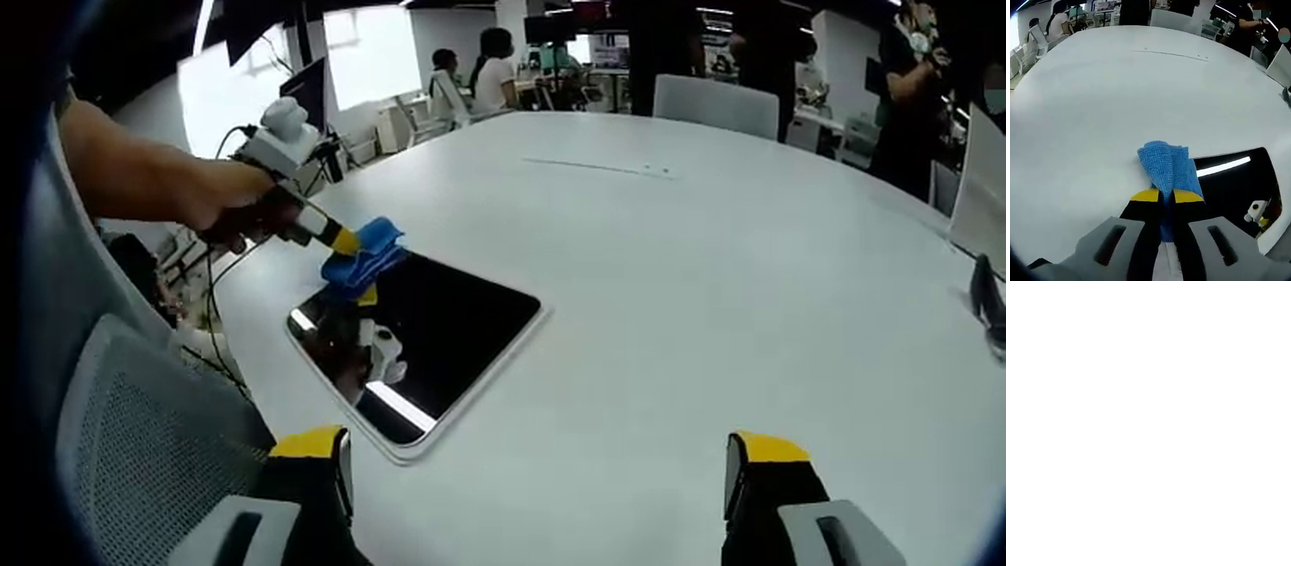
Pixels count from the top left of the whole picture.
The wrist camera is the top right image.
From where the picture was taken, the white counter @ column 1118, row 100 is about 19.7 cm away.
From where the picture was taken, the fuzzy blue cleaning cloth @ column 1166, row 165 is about 12.3 cm away.
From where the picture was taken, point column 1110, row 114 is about 18.0 cm away.
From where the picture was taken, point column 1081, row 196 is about 12.0 cm away.
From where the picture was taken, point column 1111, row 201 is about 12.3 cm away.
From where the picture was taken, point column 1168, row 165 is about 12.3 cm away.
